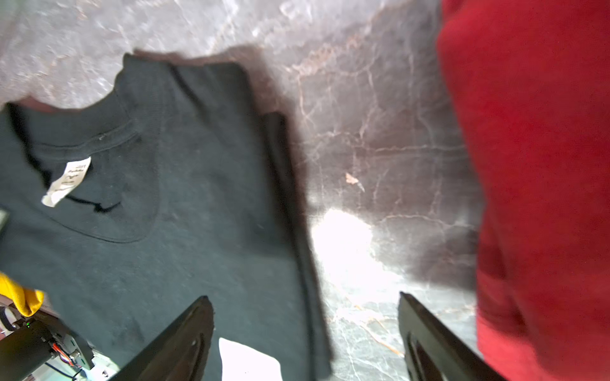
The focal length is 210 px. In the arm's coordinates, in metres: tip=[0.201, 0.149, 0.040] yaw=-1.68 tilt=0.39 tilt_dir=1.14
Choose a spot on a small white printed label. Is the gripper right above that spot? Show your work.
Small white printed label: at (73, 176)
Where the gripper would land: (323, 262)
Gap right in the picture ~ -0.197 m
Gap up in the picture ~ 0.031 m
Picture right, in the arm's axes = (cos(yaw), sin(yaw)) = (cos(-1.68), sin(-1.68)) = (-0.109, -0.994)
Picture up, in the arm's axes = (-sin(yaw), cos(yaw)) = (0.994, -0.109)
Move = gap right * picture right + gap up * picture up = -0.197 * (-0.109, -0.994) + 0.031 * (0.994, -0.109) = (0.052, 0.192) m
Goal = tip + move = (0.201, 0.149) + (0.052, 0.192) = (0.253, 0.341) m
Distance to move = sqrt(0.052**2 + 0.192**2) = 0.199 m
Lined up (within 0.02 m)? 0.199 >= 0.02, so no
